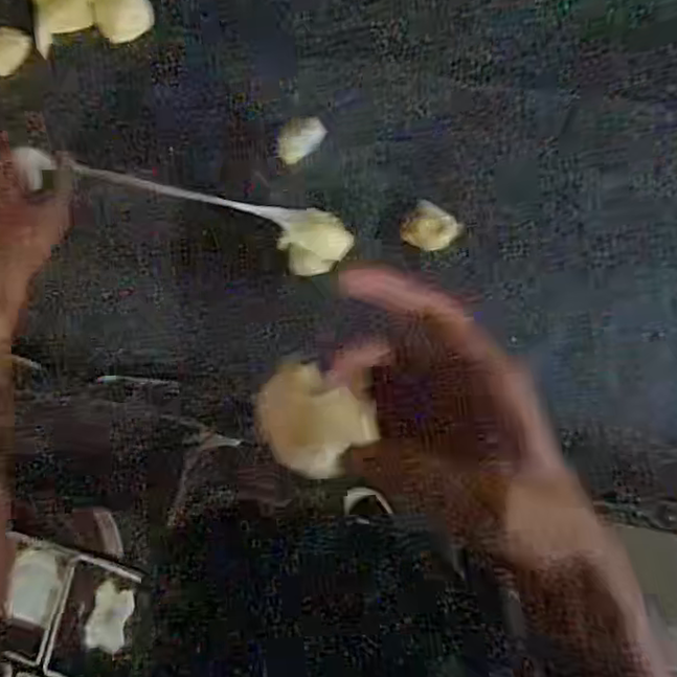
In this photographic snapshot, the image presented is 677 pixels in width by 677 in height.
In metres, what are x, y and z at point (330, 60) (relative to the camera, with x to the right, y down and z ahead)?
(-0.012, -0.254, 0.625)

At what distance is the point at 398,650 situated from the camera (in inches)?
13.36

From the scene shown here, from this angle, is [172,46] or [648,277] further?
[172,46]

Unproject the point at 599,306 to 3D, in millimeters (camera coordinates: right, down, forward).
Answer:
(191, -24, 554)

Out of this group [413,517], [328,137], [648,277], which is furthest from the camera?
[328,137]

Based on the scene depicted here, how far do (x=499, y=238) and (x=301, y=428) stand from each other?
1.141 ft

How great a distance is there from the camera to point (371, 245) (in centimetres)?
61.0

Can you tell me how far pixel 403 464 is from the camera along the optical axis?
354 mm

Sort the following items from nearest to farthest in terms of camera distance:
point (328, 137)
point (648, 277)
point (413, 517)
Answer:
1. point (413, 517)
2. point (648, 277)
3. point (328, 137)

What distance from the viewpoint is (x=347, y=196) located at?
1.985 feet

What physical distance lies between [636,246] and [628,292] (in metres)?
0.03

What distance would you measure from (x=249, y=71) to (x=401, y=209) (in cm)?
19.5

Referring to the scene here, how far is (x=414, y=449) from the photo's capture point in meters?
0.35

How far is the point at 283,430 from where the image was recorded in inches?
11.61

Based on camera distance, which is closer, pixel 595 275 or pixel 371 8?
pixel 595 275

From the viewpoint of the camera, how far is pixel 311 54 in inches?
24.74

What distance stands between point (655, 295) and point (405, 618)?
31.4 cm

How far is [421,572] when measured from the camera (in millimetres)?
347

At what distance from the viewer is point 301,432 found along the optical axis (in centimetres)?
29.6

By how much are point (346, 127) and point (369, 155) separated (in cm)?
3.5

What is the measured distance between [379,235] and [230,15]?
0.26m

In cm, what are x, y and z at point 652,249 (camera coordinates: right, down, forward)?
(21.7, -6.3, 52.8)
